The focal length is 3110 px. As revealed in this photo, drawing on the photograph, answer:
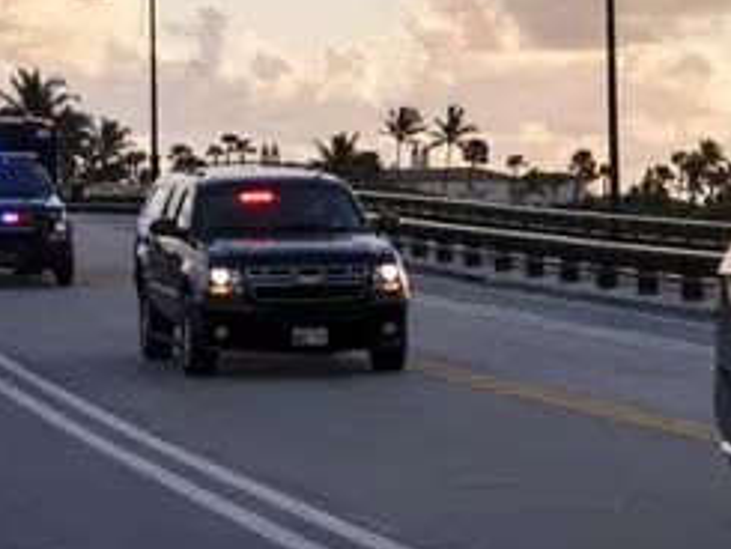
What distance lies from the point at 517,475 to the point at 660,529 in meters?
2.95

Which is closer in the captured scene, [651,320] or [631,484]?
[631,484]

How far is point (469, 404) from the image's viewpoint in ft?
78.3

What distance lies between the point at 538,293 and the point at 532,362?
54.8ft

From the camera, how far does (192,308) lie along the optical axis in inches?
1083

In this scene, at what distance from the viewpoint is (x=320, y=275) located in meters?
27.5

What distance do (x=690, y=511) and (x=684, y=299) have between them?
2519 cm

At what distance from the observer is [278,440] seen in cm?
2058

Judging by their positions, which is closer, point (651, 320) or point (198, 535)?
point (198, 535)

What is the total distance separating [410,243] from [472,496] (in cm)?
4102

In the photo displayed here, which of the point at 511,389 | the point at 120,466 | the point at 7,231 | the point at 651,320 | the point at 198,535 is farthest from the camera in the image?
the point at 7,231

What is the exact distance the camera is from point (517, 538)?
14679 millimetres

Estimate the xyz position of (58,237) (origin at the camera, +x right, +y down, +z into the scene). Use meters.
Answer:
(-4.69, -0.57, 47.67)

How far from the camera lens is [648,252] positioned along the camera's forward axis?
41546 mm

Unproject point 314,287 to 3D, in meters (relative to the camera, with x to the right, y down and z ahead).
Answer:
(-0.45, 0.12, 27.43)

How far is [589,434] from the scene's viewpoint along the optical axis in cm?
2082

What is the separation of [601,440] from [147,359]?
33.3 ft

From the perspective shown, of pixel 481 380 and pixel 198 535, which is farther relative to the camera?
pixel 481 380

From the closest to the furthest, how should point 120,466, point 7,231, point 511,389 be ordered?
point 120,466
point 511,389
point 7,231

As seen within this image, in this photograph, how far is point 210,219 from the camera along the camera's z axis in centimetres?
2857

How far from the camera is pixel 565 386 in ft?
84.4

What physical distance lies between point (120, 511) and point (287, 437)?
4.71m

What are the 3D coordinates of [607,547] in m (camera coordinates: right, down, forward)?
(1.11, 1.26, 14.29)
